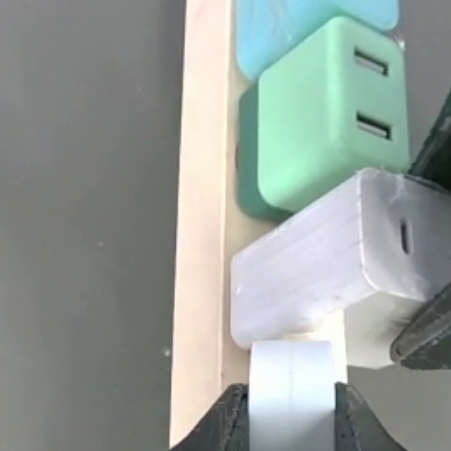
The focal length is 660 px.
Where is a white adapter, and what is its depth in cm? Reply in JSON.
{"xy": [375, 248], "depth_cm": 14.0}
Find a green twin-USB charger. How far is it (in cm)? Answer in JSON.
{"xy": [322, 116], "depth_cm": 16.3}
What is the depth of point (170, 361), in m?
0.234
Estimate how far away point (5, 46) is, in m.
0.241
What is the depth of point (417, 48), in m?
0.271
